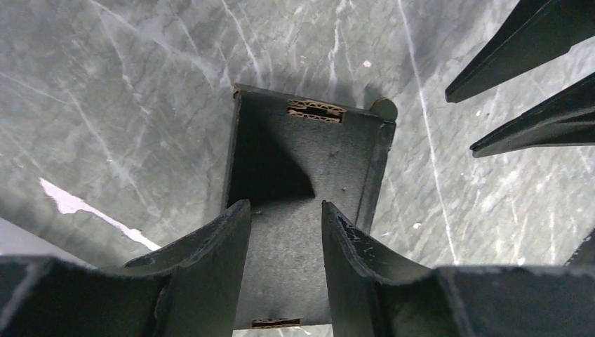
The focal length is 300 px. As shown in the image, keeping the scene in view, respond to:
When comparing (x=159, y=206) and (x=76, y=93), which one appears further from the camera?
(x=159, y=206)

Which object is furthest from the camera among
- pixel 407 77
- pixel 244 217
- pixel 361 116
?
pixel 407 77

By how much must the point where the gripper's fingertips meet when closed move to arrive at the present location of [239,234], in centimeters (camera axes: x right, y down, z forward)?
(-1.7, 0.8, -2.7)

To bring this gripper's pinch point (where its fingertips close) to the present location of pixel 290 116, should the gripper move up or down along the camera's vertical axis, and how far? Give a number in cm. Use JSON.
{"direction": "up", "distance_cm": 4.3}

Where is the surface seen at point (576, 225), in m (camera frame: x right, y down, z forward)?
(0.308, 0.060, 0.330)

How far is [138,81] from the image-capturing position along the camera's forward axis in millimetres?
144

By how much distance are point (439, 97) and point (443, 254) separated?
135 mm

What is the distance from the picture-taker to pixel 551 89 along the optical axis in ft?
0.837

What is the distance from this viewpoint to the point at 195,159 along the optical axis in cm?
16.3

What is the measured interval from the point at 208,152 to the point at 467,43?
7.49 inches

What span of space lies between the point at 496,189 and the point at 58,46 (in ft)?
1.037

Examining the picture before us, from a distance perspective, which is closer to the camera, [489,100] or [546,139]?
[546,139]

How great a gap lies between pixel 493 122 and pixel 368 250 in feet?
0.705

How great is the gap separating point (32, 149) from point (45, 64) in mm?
39

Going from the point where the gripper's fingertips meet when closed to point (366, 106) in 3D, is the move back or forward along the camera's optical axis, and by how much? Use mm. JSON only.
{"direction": "forward", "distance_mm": 44}

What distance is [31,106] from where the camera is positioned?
0.132m

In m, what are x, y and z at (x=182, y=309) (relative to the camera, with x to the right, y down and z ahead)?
(-0.023, 0.029, 0.062)

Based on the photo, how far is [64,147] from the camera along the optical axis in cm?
14.0

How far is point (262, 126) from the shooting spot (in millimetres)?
144

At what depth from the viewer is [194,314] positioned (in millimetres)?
68

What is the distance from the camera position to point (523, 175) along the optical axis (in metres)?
0.273

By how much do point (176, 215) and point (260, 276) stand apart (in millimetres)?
58

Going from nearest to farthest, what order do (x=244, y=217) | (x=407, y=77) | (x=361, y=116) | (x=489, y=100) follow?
1. (x=244, y=217)
2. (x=361, y=116)
3. (x=407, y=77)
4. (x=489, y=100)

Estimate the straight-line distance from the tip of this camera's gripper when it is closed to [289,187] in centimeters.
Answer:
1.2

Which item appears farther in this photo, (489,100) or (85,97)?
(489,100)

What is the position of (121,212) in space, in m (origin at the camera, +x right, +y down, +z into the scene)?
(-0.091, 0.022, 0.157)

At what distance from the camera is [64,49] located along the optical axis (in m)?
0.131
